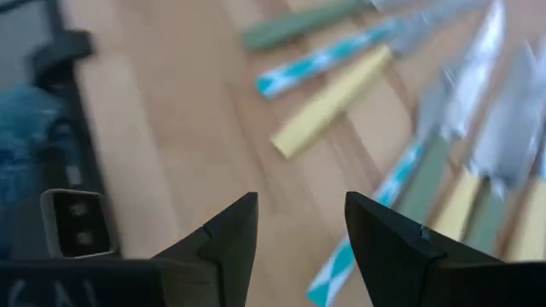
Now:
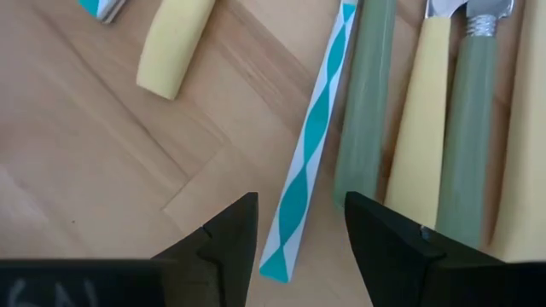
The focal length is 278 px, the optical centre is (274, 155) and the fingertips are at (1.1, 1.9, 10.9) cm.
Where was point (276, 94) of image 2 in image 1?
[355, 180]
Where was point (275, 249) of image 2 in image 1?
[324, 280]
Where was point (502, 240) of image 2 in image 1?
out of view
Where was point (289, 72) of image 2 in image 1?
[367, 170]
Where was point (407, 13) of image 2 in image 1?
[451, 162]
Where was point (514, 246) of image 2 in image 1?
out of view
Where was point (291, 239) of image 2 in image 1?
[339, 274]
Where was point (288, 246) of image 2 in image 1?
[334, 279]
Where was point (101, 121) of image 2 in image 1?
[236, 157]
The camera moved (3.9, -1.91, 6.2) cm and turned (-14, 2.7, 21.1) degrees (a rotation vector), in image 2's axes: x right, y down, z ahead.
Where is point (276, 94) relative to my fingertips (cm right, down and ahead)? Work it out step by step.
In image 1: (355, 180)
Lens distortion: small
Corrected for the turn = (355, 180) rotated by (14, -2.7, -21.1) degrees = (334, 84)
Disparity in x = 334 − 276 = 58 px
Pixels from centre = 334 − 274 = 60 px
Depth = (focal length × move right − pixels from centre × move ahead) ÷ disparity = (278 × 3.9 − 60 × 6.2) ÷ 58 = (1084.2 − 372) ÷ 58 = 712.2 ÷ 58 = 12.3 cm
Right of the camera = (x − centre x) × depth ÷ focal length = (276 − 274) × 12.3 ÷ 278 = 0.1 cm
Down from the camera = (y − centre y) × depth ÷ focal length = (94 − 155) × 12.3 ÷ 278 = -2.7 cm
From the fingertips = (right, down, depth) − fingertips = (0.1, -2.7, 12.3) − (1.1, 1.9, 10.9) = (-1.0, -4.6, 1.4) cm
Between the fingers? no
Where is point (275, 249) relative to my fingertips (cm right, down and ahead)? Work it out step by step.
In image 1: (324, 280)
Lens distortion: small
Corrected for the turn = (324, 280) rotated by (14, -2.7, -21.1) degrees = (335, 184)
Disparity in y = 184 − 249 = -65 px
Pixels from centre = 184 − 155 = 29 px
Depth = (focal length × move down − pixels from centre × move ahead) ÷ disparity = (278 × (-1.91) − 29 × 6.2) ÷ (-65) = (-530.98 − 179.8) ÷ (-65) = -710.78 ÷ (-65) = 10.9 cm
Right of the camera = (x − centre x) × depth ÷ focal length = (275 − 274) × 10.9 ÷ 278 = 0.0 cm
Down from the camera = (y − centre y) × depth ÷ focal length = (249 − 155) × 10.9 ÷ 278 = 3.7 cm
From the fingertips = (right, down, depth) − fingertips = (0.0, 3.7, 10.9) − (1.1, 1.9, 10.9) = (-1.1, 1.8, 0.0) cm
Between the fingers? maybe
